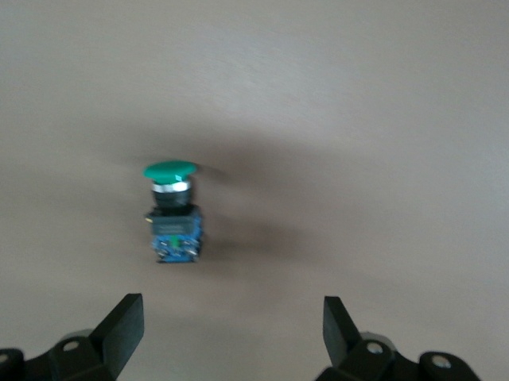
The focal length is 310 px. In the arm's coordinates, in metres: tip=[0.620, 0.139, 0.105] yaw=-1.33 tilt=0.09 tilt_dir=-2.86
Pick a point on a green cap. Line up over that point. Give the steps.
Green cap: pixel (167, 172)
Where the gripper would land: (242, 234)
Error right in the image ~ -0.053 m
Error up in the image ~ 0.060 m
Image right, in the arm's axes = (cos(yaw), sin(yaw)) = (cos(-1.33), sin(-1.33)) = (0.238, -0.971)
Image up, in the arm's axes = (-sin(yaw), cos(yaw)) = (0.971, 0.238)
Move = error right * image right + error up * image up = -0.053 * (0.238, -0.971) + 0.060 * (0.971, 0.238) = (0.046, 0.066) m
Target = tip + move = (0.620, 0.139) + (0.046, 0.066) = (0.666, 0.205) m
Length of the move = sqrt(0.046**2 + 0.066**2) = 0.080 m
Lined up to begin with (within 0.02 m)? 0.080 >= 0.02, so no
